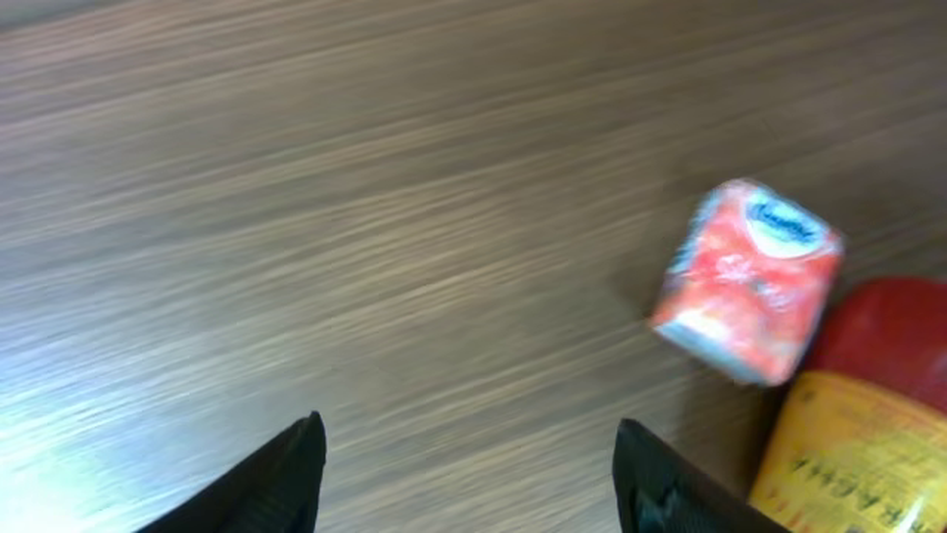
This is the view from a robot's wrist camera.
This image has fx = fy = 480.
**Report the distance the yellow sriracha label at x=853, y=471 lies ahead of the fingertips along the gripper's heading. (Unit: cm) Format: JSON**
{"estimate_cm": 5}

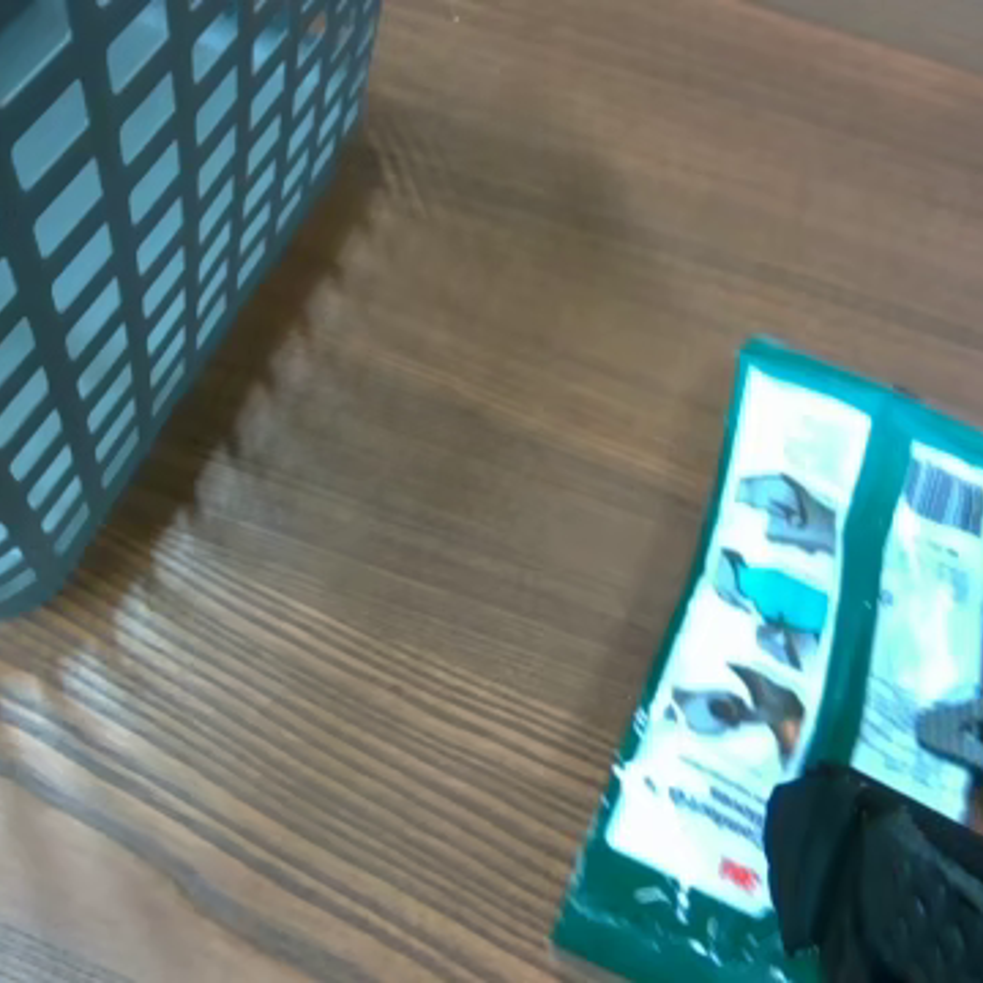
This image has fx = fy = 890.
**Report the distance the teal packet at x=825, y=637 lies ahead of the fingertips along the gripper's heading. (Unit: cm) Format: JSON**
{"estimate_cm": 23}

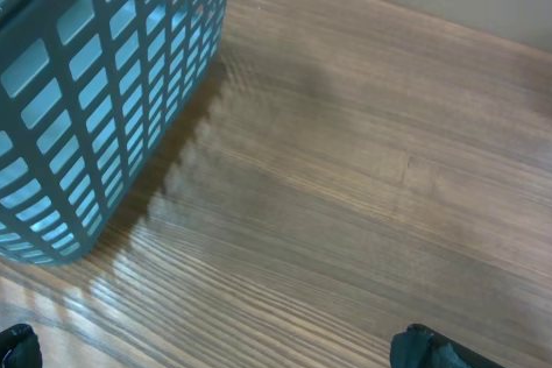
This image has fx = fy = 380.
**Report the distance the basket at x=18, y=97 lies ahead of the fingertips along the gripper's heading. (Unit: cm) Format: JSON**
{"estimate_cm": 10}

